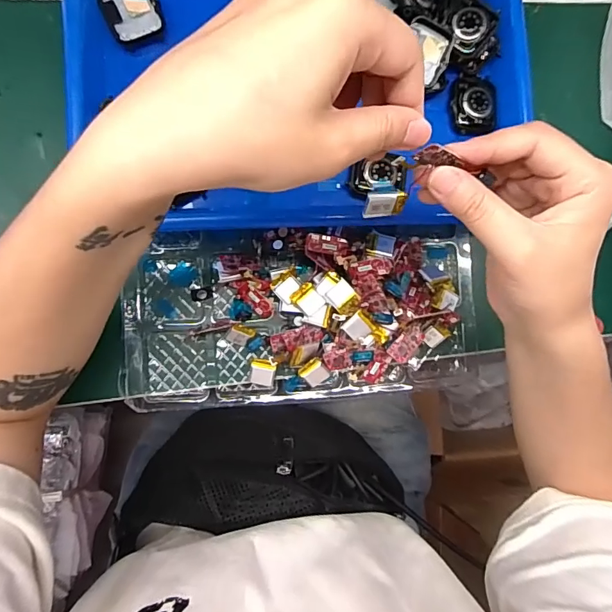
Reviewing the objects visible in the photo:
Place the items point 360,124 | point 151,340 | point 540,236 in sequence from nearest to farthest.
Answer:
point 360,124, point 540,236, point 151,340

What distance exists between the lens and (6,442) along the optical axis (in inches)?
10.12

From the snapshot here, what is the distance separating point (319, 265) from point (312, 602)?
0.719 ft

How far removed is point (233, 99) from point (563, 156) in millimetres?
159

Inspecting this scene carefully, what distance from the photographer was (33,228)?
0.17m

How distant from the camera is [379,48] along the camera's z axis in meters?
0.16

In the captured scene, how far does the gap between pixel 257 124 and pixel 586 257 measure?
0.18 metres

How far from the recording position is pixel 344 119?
17.1cm

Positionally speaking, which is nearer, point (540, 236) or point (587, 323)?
point (540, 236)

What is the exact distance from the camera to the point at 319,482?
40.9cm

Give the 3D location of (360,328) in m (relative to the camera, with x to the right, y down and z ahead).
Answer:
(0.039, 0.016, 0.328)

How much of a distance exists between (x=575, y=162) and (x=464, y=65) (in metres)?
0.18

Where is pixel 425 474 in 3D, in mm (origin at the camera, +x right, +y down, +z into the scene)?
(143, 202, 550)

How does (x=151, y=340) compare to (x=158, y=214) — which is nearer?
(x=158, y=214)

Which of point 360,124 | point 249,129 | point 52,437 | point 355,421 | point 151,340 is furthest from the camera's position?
point 52,437

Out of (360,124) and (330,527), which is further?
(330,527)

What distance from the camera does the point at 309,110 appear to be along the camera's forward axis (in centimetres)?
15.5

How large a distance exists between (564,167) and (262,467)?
1.081 feet

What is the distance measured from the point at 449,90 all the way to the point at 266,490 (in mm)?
360

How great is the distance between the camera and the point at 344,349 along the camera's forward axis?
1.103 feet

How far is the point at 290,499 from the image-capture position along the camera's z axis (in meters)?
0.39

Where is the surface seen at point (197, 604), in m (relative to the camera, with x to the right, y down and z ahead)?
(-0.060, 0.165, 0.252)

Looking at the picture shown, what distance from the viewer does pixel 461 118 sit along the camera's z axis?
13.74 inches
